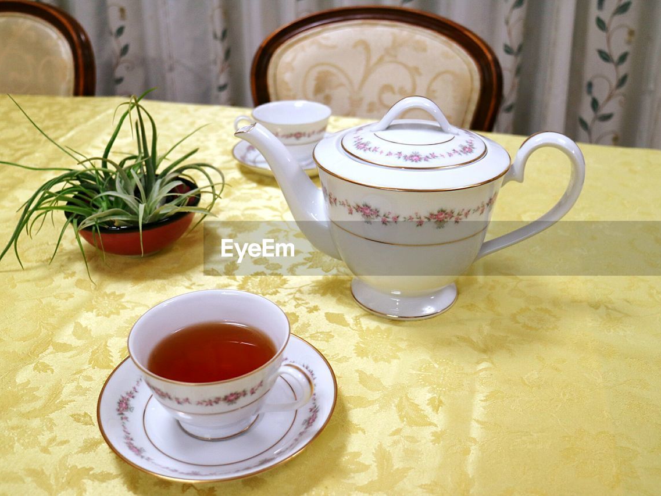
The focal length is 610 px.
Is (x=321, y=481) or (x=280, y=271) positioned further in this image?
(x=280, y=271)

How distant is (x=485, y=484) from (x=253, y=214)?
0.51 metres

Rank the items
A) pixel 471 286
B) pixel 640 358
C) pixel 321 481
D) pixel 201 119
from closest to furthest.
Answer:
pixel 321 481, pixel 640 358, pixel 471 286, pixel 201 119

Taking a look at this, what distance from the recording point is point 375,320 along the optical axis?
0.65 metres

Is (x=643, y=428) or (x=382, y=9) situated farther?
(x=382, y=9)

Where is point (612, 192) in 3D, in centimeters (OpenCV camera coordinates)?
(42, -8, 91)

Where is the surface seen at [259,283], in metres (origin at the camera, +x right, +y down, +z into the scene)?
(-0.08, 0.04, 0.71)

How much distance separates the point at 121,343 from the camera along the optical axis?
60 cm

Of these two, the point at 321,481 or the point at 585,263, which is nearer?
the point at 321,481

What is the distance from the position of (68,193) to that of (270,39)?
2.45 feet

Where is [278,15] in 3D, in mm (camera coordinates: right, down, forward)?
(-170, -760, 1981)

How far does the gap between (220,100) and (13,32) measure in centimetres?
77

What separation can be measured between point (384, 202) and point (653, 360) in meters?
0.30

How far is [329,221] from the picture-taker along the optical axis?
2.17ft

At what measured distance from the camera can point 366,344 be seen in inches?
23.9

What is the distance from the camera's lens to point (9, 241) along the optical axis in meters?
0.72

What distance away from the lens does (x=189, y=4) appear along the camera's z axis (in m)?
1.99

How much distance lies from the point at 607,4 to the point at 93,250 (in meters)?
1.59

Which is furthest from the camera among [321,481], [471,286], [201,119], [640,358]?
[201,119]

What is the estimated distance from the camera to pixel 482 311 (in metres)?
0.66

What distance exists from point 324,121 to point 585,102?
124 centimetres

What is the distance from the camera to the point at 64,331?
615mm

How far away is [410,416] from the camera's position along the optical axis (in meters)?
0.52
